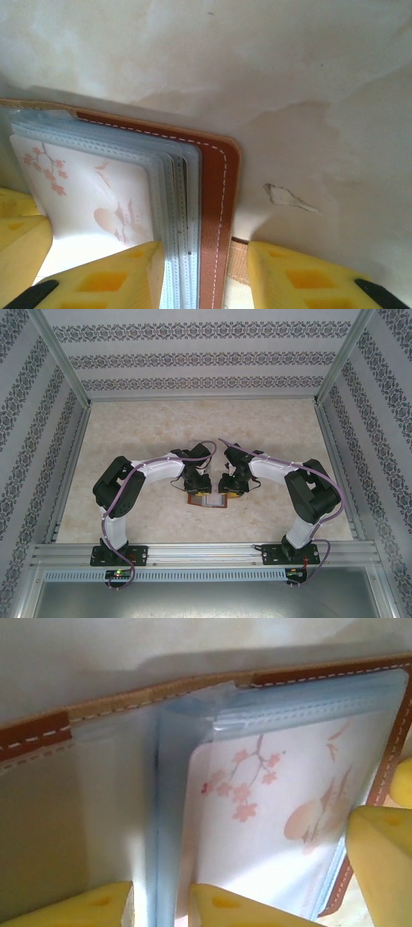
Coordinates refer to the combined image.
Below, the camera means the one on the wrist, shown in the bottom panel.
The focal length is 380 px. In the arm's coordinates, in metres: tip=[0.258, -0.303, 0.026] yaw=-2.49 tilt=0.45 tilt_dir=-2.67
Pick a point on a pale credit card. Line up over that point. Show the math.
Pale credit card: at (270, 808)
Spot straight below the gripper: (162, 900)
Gap right in the picture ≈ 0.026 m
Gap up in the picture ≈ 0.021 m
Picture right, in the arm's axes = (cos(yaw), sin(yaw)) = (cos(-2.49), sin(-2.49)) = (-0.795, -0.606)
Picture up, in the arm's axes = (-sin(yaw), cos(yaw)) = (0.606, -0.795)
Move = gap right * picture right + gap up * picture up = 0.026 * (-0.795, -0.606) + 0.021 * (0.606, -0.795) = (-0.008, -0.032) m
New position = tip + move = (0.258, -0.303) + (-0.008, -0.032) = (0.250, -0.335) m
Distance to move = sqrt((-0.008)^2 + (-0.032)^2) = 0.033 m
Lined up already (within 0.02 m)? 0.033 >= 0.02, so no
